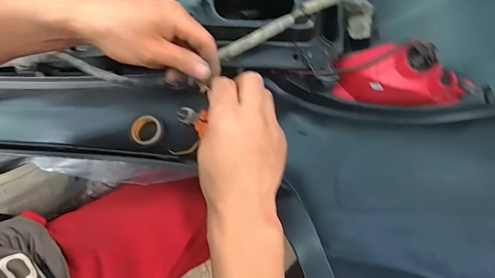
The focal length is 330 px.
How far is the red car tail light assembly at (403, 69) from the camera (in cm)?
40.5
